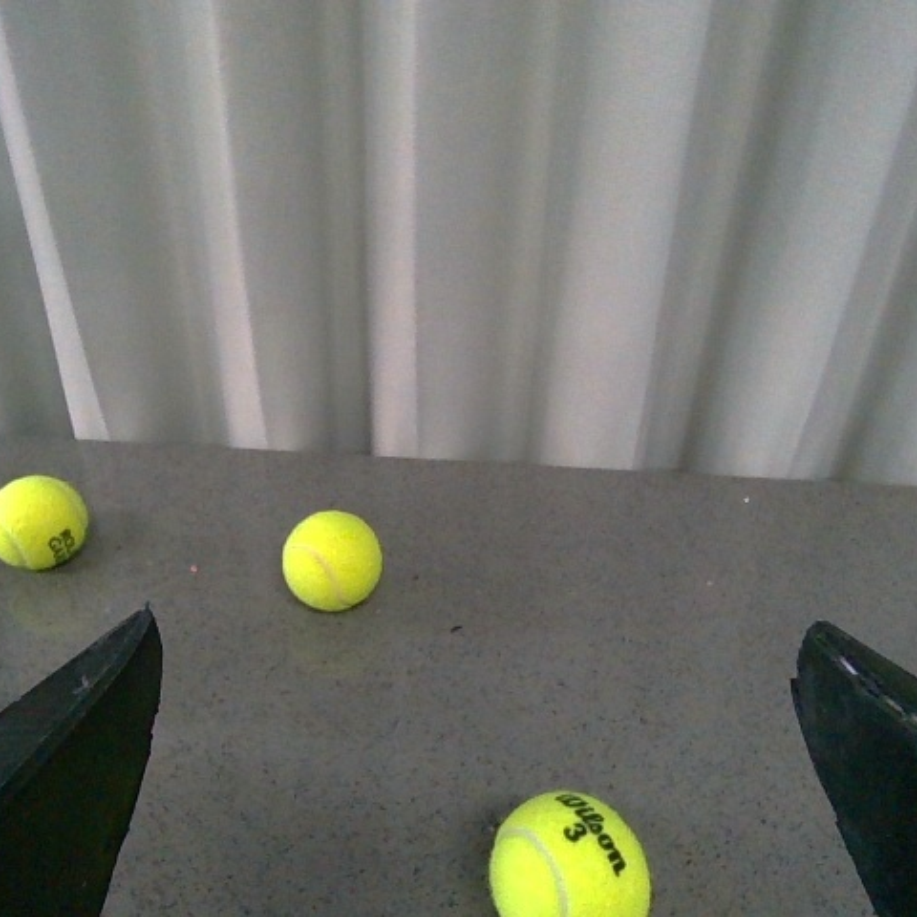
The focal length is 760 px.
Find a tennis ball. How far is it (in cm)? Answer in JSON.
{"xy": [566, 854], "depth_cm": 30.8}
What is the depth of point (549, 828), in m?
0.32
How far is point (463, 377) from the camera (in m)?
0.69
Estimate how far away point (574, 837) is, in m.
0.32
